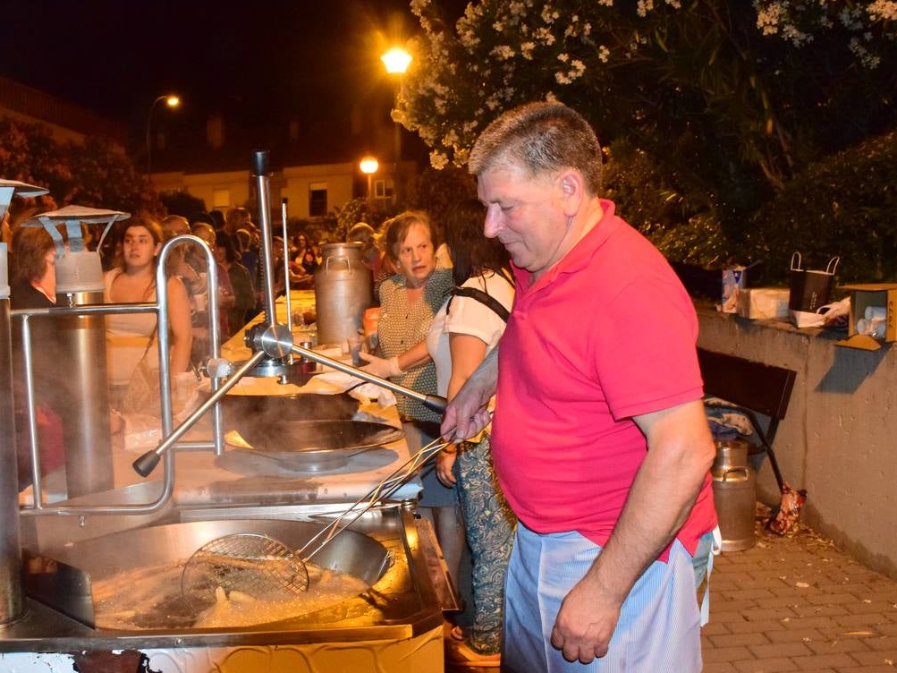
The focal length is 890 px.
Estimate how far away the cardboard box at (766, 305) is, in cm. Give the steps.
Edges: (737, 304), (789, 304)
Actual size ≈ 37.3 cm
Apparent size = 789 − 737 = 52 px
Distance = focal length × actual size ÷ apparent size = 890 × 37.3 ÷ 52 = 638.4 cm
